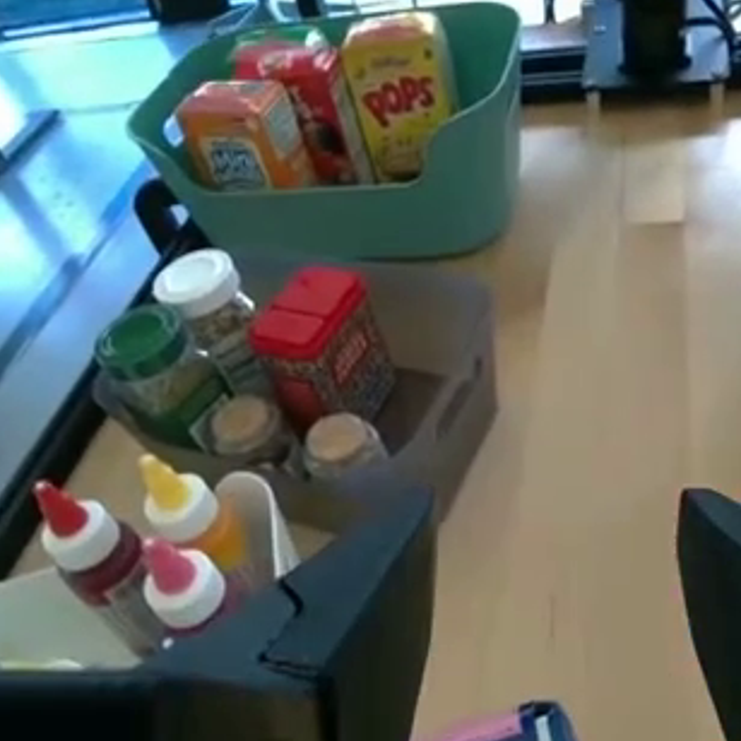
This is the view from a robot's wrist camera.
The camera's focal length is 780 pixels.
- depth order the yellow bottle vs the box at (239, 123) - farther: the box
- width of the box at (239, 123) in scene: 3.2 inches
